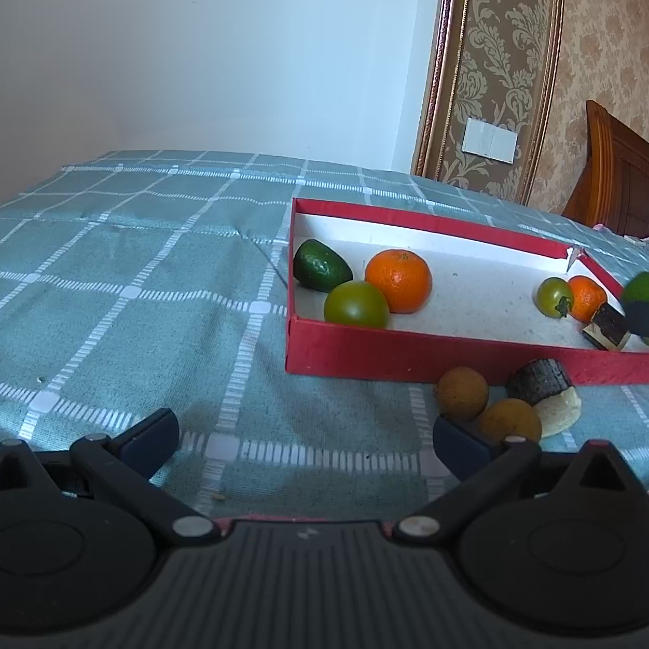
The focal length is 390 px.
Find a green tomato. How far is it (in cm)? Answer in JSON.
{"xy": [353, 303], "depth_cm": 20.0}
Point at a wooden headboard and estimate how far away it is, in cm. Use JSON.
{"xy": [615, 197], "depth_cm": 91.7}
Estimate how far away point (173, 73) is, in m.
0.68
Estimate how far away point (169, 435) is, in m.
0.13
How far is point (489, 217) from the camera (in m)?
0.50
